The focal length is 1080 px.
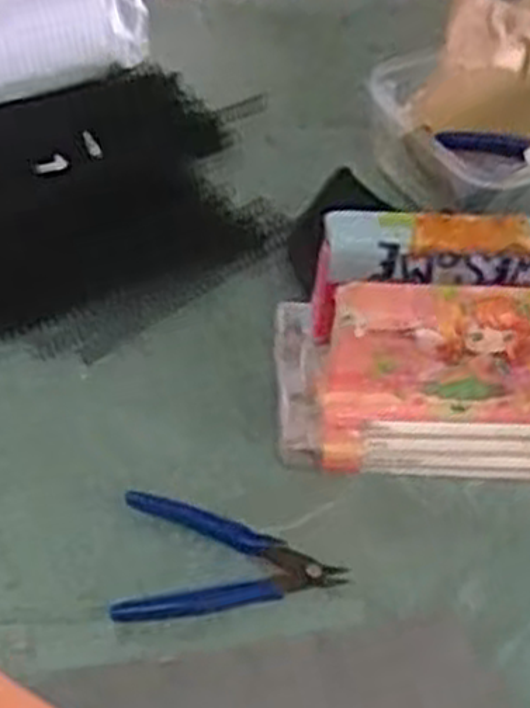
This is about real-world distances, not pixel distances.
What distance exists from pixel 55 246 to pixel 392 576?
1.207 ft

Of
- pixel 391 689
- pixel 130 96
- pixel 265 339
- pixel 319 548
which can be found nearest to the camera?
pixel 391 689

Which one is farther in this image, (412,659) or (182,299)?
(182,299)

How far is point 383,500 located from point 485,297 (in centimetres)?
12.9

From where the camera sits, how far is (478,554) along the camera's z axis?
1.984 ft

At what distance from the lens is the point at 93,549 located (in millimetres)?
585

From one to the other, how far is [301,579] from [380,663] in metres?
0.062

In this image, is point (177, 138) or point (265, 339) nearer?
point (265, 339)

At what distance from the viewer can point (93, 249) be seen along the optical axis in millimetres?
812

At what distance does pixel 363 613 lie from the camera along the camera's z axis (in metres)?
0.578

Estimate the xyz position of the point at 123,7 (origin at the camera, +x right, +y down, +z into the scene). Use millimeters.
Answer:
(-116, -278, 907)

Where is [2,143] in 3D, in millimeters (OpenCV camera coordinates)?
(-219, -174, 908)

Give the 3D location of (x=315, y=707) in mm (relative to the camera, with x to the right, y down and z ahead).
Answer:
(26, 178, 535)

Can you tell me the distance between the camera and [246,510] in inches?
24.66

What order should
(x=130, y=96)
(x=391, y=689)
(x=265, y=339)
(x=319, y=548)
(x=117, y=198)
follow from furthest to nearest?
(x=130, y=96) > (x=117, y=198) > (x=265, y=339) > (x=319, y=548) > (x=391, y=689)

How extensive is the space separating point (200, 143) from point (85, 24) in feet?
0.433

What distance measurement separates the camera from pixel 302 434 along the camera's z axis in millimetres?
640

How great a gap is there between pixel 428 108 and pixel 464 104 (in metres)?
0.029

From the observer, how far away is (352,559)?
60.1 centimetres

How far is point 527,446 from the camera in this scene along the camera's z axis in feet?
2.120

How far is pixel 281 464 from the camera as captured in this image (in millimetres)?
651

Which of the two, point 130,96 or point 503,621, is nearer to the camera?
point 503,621

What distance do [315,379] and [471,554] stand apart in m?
0.138
